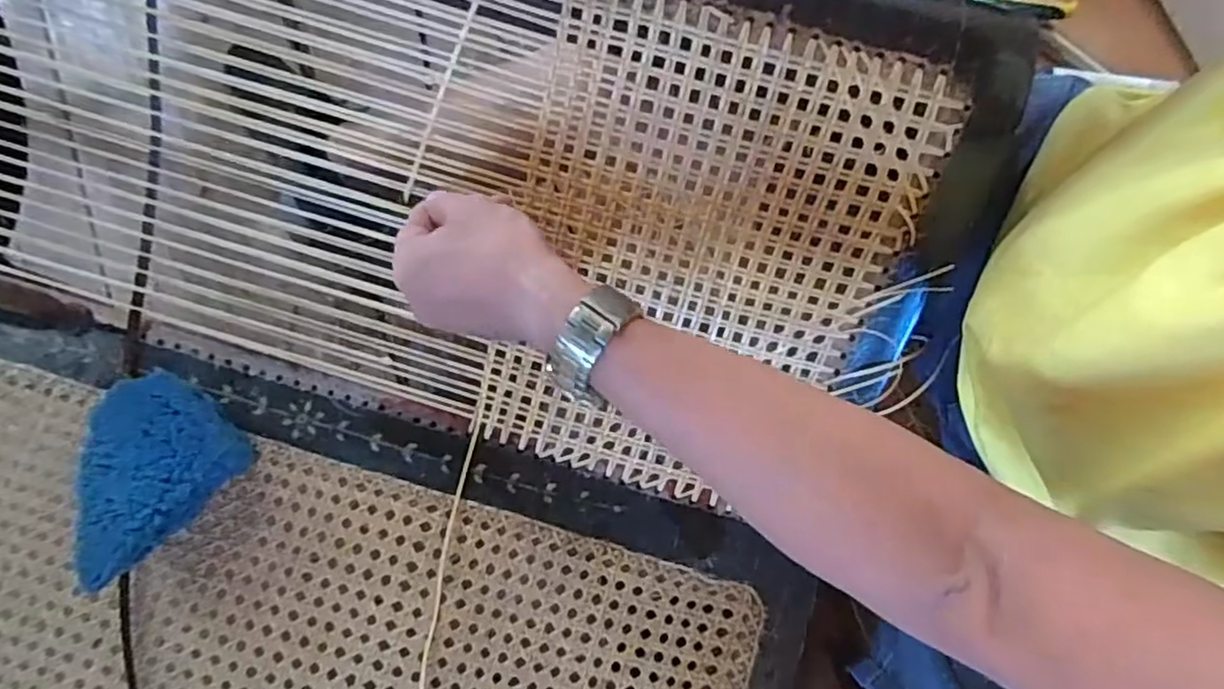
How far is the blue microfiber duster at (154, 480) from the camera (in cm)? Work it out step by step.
Opposite edges: (80, 585), (245, 433)
Real size ~ 14.1 cm
Size in the image = sqrt((245 - 80)**2 + (585 - 433)**2) = 224 px
Focal length ~ 660 px
Distance = focal length * real size / size in the image = 660 * 14.1 / 224 = 41.5 cm
